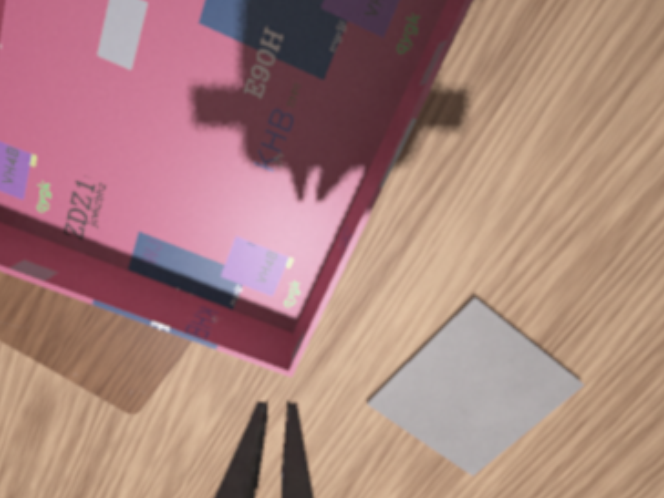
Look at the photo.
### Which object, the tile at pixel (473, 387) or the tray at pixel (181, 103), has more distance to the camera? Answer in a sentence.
In this photo, of the tile at pixel (473, 387) and the tray at pixel (181, 103), the more distant one is the tile.

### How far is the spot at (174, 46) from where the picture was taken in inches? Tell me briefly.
The spot at (174, 46) is at a depth of 9.2 in.

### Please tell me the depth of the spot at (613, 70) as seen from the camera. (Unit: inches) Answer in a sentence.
From the lens, the spot at (613, 70) is about 9.9 in away.

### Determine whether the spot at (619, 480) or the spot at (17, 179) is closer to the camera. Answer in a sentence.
Of the spot at (619, 480) and the spot at (17, 179), the camera is closer to the spot at (17, 179).

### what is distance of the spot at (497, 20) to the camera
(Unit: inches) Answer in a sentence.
By my estimate, the spot at (497, 20) is 9.5 in from the camera.

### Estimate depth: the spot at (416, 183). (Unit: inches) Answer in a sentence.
Seen from the camera, the spot at (416, 183) lies at a depth of 10.5 in.

